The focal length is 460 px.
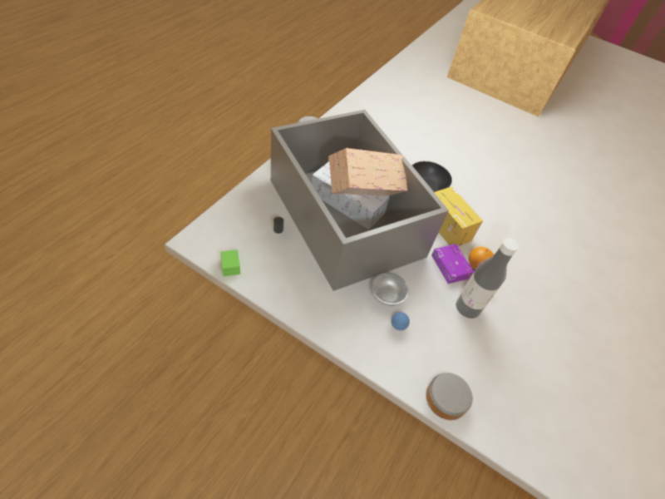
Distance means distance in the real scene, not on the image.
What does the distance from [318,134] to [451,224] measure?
403 mm

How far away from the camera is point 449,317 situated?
3.349 ft

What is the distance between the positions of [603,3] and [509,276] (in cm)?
120.3

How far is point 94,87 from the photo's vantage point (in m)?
2.413

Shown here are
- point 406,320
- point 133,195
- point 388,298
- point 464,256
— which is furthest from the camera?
point 133,195

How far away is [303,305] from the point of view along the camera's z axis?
0.995m

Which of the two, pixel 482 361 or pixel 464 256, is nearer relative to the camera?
pixel 482 361

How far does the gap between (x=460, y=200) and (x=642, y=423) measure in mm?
608

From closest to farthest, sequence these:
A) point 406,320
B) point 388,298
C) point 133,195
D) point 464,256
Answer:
point 406,320
point 388,298
point 464,256
point 133,195

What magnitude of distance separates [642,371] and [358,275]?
651 mm

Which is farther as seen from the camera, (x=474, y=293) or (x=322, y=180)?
(x=322, y=180)

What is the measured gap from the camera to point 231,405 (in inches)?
58.25

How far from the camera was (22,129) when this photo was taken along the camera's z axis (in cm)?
215.5

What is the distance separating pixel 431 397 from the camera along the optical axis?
0.867 metres

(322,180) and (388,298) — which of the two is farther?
(322,180)

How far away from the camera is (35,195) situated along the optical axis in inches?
75.60

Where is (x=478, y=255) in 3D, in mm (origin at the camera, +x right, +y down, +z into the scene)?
(345, 15, 1077)

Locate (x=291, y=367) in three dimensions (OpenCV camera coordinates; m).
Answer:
(-0.143, 0.409, 1.584)

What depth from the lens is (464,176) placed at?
1326 mm

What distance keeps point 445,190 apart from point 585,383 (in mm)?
537

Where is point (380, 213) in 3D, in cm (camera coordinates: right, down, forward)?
(12.1, -9.1, 115.2)

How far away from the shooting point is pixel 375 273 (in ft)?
3.462

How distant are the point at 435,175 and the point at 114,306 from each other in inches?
47.71
